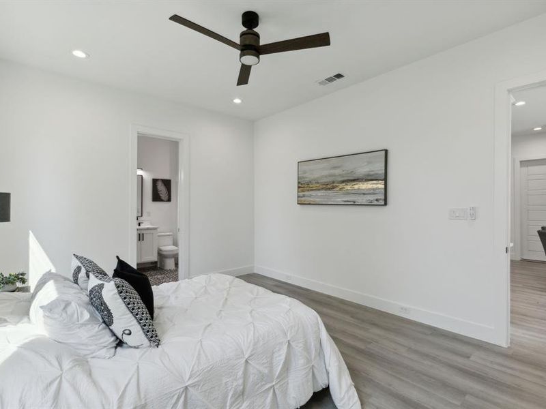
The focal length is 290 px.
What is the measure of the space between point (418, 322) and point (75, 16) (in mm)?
4523

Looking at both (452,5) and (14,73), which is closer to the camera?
(452,5)

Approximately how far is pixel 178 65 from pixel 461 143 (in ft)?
10.5

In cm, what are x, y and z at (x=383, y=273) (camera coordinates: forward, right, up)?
(363, 137, -86)

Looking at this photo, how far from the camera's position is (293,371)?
5.95 feet

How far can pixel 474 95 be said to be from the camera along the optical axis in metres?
2.92

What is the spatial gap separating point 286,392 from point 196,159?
12.4ft

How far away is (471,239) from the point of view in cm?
295

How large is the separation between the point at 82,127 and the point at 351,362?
13.4 ft

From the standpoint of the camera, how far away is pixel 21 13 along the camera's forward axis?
95.6 inches

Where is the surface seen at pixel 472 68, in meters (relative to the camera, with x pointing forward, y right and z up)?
(2.94, 2.01, 1.37)

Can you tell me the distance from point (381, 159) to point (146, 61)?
2998mm

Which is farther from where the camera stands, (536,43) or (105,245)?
(105,245)

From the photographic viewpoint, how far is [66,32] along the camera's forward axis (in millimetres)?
2687

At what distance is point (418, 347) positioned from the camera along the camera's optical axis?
269 cm

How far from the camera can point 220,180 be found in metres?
5.08

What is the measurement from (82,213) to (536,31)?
513 cm

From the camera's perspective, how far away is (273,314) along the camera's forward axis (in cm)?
195

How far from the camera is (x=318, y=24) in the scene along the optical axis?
8.61 ft

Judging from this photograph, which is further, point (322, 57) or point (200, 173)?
point (200, 173)

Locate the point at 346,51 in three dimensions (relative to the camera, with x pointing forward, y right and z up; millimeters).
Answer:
(3077, 776, 1624)

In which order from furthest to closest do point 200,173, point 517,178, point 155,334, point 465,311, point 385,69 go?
point 517,178 > point 200,173 > point 385,69 > point 465,311 > point 155,334

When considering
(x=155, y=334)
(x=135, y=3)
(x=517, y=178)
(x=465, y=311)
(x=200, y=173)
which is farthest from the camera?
(x=517, y=178)
